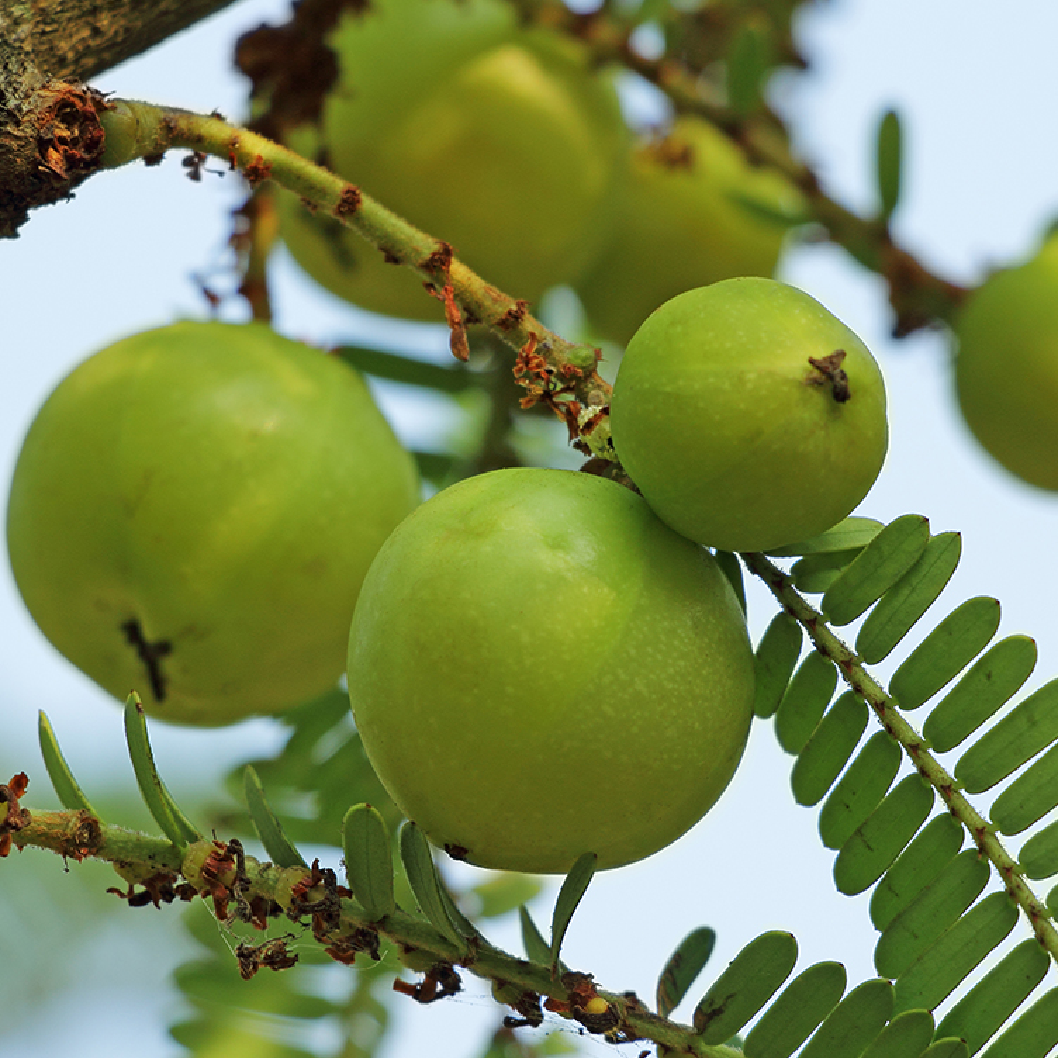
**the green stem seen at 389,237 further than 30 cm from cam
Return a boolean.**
false

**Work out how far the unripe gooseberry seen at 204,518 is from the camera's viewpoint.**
It's about 14.8 cm away.

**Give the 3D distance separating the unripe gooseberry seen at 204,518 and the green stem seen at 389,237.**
They're about 2.5 cm apart.

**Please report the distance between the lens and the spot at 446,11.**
18.6 cm or so.

